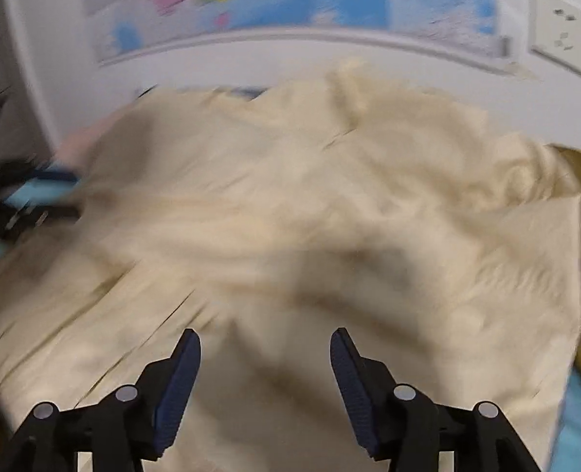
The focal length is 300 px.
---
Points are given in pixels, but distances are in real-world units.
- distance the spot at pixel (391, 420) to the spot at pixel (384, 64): 38.0 centimetres
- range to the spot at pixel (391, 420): 6.5 centimetres
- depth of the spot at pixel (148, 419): 6.0 centimetres
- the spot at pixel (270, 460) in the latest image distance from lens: 13.1 centimetres
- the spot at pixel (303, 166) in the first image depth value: 27.5 centimetres
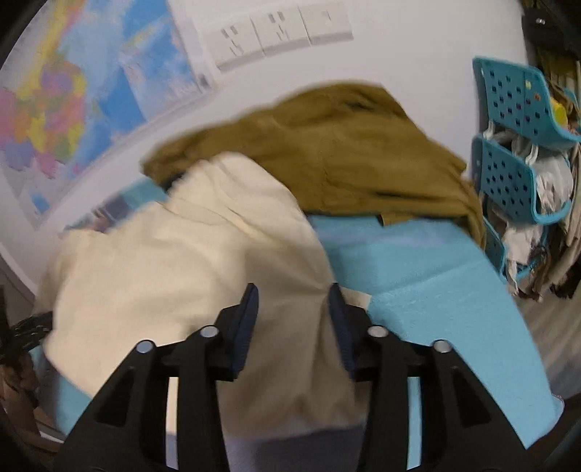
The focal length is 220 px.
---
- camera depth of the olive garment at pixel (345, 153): 19.8 centimetres
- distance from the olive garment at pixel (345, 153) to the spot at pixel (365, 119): 8.7 centimetres
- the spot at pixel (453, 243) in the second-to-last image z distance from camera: 18.7 centimetres
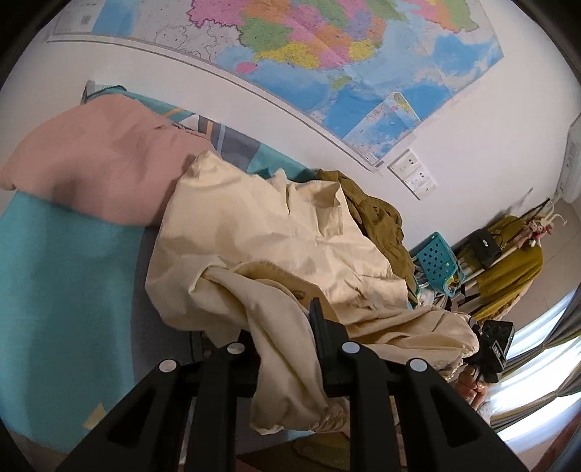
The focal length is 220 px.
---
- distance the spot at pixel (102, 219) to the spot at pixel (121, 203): 3.3 centimetres
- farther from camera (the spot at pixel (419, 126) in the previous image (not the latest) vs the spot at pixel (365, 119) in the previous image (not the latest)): the spot at pixel (419, 126) in the previous image (not the latest)
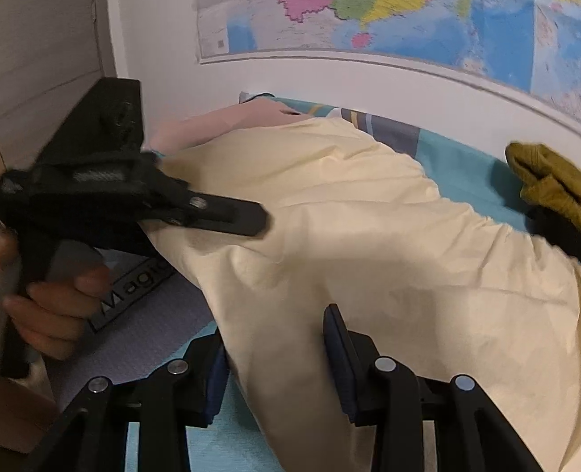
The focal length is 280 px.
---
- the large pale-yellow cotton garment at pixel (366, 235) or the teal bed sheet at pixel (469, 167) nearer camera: the large pale-yellow cotton garment
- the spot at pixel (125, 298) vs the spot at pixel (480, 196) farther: the spot at pixel (480, 196)
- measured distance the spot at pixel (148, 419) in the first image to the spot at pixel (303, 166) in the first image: 24.7 centimetres
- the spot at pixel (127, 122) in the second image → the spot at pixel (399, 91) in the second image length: 52.2 centimetres
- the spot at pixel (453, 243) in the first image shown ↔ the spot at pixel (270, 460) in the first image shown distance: 18.0 centimetres
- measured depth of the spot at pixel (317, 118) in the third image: 41.8 centimetres
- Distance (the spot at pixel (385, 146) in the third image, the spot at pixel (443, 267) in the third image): 67.8 centimetres
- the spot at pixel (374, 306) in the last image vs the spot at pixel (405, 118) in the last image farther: the spot at pixel (405, 118) in the last image
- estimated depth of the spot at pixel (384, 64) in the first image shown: 32.2 centimetres
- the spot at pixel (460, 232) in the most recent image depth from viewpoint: 18.2 centimetres
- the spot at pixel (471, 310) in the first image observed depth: 16.8 centimetres
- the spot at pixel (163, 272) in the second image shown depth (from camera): 16.5 centimetres
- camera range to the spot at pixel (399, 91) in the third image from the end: 31.0 centimetres
